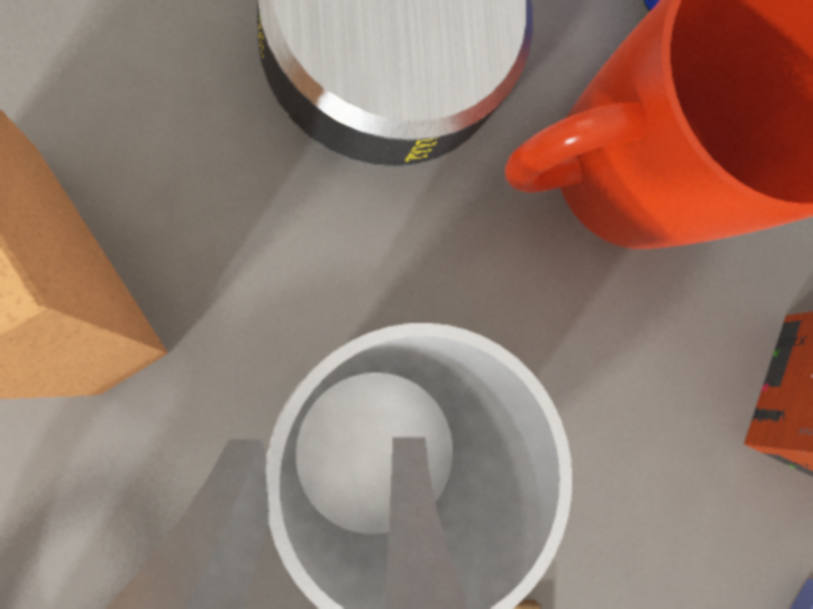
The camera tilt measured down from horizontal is 77 deg.
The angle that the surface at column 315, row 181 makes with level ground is 0 deg.
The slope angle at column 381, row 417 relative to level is 0 deg.
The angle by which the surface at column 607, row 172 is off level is 86 deg.
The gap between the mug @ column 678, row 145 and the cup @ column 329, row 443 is 53 millimetres.
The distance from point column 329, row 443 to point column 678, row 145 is 132 millimetres.
